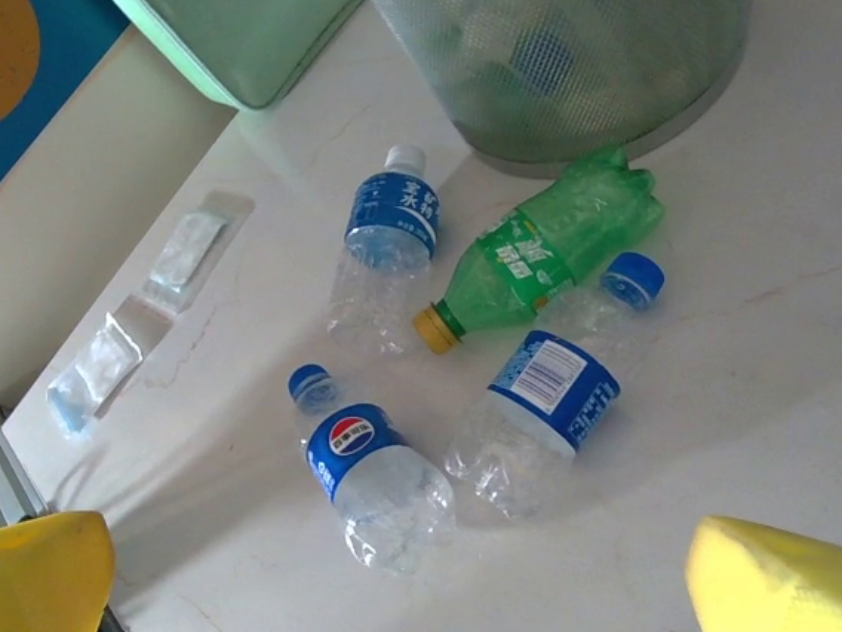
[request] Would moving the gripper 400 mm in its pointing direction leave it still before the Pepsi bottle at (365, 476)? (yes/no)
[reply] No
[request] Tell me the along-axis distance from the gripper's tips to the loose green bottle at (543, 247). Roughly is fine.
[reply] 25 cm
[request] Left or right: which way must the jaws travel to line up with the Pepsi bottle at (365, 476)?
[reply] Left
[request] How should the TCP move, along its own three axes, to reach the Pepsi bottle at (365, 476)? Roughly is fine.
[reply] Left 2 cm, then down 13 cm, then forward 17 cm
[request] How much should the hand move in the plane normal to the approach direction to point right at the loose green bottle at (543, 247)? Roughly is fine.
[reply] Right 8 cm, then down 3 cm
